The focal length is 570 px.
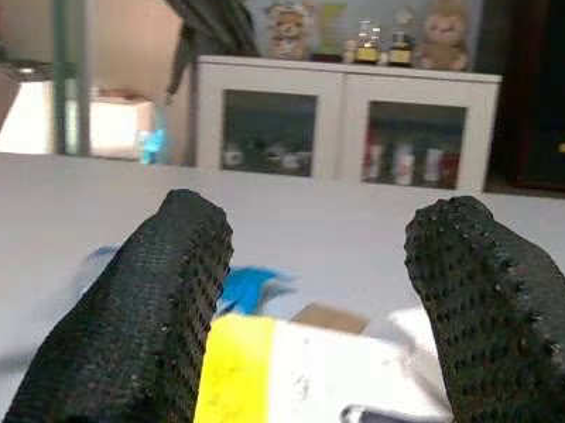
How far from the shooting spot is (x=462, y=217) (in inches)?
3.60

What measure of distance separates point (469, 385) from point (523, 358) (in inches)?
0.66

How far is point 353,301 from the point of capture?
19.11 inches

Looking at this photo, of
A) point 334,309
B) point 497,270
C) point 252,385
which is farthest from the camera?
point 334,309

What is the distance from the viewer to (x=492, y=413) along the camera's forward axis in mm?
75

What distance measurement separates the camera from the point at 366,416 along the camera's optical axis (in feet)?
0.960

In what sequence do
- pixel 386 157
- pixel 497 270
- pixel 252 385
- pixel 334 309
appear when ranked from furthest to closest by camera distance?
1. pixel 386 157
2. pixel 334 309
3. pixel 252 385
4. pixel 497 270

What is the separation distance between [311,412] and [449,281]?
0.720ft

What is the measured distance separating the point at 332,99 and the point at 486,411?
1.229 meters

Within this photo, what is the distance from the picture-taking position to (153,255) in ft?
0.242

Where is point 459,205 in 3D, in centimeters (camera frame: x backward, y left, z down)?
(-9.7, -3.0, -0.1)

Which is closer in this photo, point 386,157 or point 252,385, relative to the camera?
point 252,385

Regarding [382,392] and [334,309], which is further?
[334,309]

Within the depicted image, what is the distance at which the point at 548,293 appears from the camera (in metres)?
0.070

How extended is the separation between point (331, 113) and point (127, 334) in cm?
124.6

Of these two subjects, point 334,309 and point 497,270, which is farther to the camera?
point 334,309

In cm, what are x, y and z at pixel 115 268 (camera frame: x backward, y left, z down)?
(-7.1, 2.0, 0.7)

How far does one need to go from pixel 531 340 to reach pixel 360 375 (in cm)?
26.1

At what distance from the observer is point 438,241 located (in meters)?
0.095

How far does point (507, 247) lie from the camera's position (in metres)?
0.079

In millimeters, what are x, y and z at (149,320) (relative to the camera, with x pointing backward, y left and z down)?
(-64, 15, 12)

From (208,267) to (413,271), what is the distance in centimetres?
4.1

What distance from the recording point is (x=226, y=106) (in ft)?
4.287
